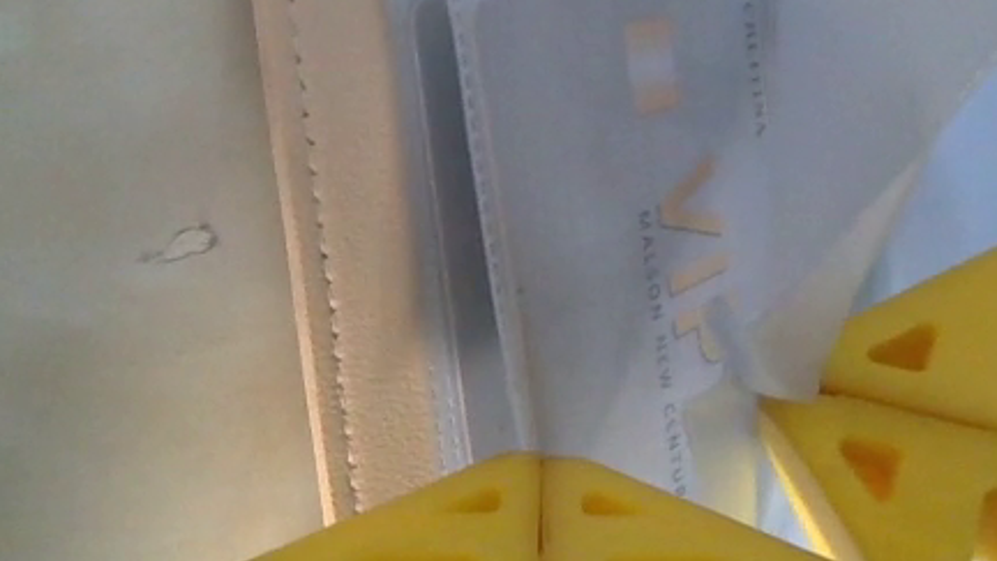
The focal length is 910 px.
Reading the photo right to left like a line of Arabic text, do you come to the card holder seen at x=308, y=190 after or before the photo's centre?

after

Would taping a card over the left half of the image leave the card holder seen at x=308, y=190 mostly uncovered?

no

